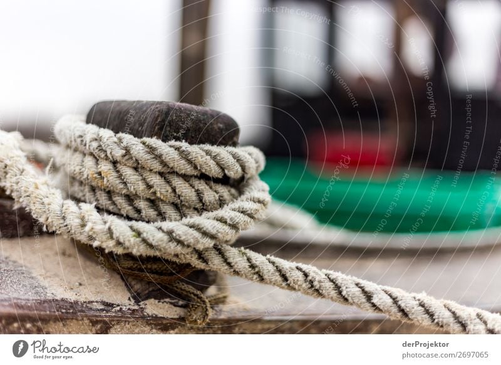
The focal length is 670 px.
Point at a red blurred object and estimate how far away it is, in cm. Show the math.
Position in the image: (352, 149)
Opposite edges: (308, 146), (395, 152)
Apparent span = sqrt((395 - 308)^2 + (152 - 146)^2) = 87 px
Actual span: about 38.0 cm
Depth = focal length * actual span / apparent span = 670 * 38.0 / 87 = 292.6 cm
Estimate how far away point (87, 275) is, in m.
1.440
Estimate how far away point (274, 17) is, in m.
2.969
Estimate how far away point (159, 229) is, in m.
1.390
